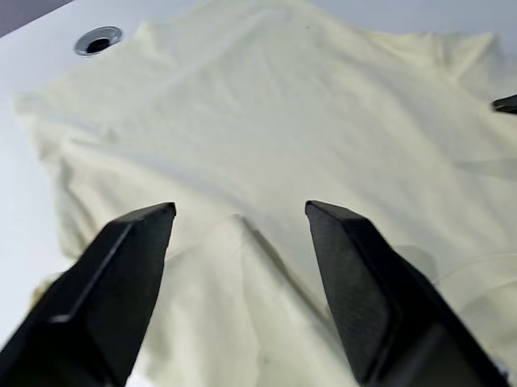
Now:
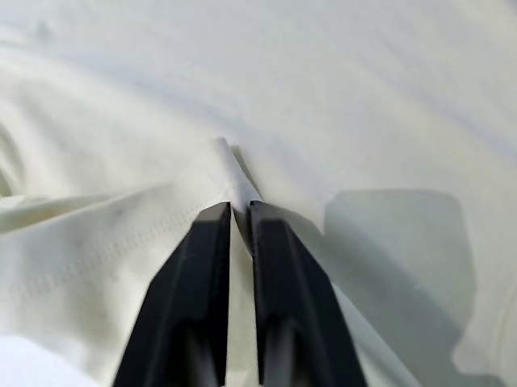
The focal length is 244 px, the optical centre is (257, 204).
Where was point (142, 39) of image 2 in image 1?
[179, 146]
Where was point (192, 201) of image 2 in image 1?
[218, 262]
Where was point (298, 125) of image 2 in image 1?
[285, 209]
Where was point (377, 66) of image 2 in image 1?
[335, 171]
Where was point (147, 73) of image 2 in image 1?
[184, 171]
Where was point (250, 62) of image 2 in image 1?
[253, 165]
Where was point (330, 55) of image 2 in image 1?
[305, 162]
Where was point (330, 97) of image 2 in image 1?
[306, 191]
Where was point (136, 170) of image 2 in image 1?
[179, 240]
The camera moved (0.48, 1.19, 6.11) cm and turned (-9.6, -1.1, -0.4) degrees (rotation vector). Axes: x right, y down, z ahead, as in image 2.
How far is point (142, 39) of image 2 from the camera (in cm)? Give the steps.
In image 1: (179, 146)
Lens distortion: small
Without the rotation = (179, 146) rotated by (9.6, 1.1, 0.4) degrees = (180, 101)
Disparity in y = 101 − 39 = 62 px
Pixels from centre = 101 − 204 = -103 px
Depth = (focal length × move down − pixels from centre × move ahead) ÷ disparity = (244 × 1.19 − (-103) × 6.11) ÷ 62 = (290.36 − (-629.33)) ÷ 62 = 919.69 ÷ 62 = 14.8 cm
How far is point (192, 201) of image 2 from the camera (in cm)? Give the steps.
In image 1: (218, 262)
Lens distortion: small
Without the rotation = (218, 262) rotated by (9.6, 1.1, 0.4) degrees = (223, 220)
Disparity in x = 223 − 192 = 31 px
Pixels from centre = 223 − 257 = -34 px
Depth = (focal length × move right − pixels from centre × move ahead) ÷ disparity = (244 × 0.48 − (-34) × 6.11) ÷ 31 = (117.12 − (-207.74)) ÷ 31 = 324.86 ÷ 31 = 10.5 cm
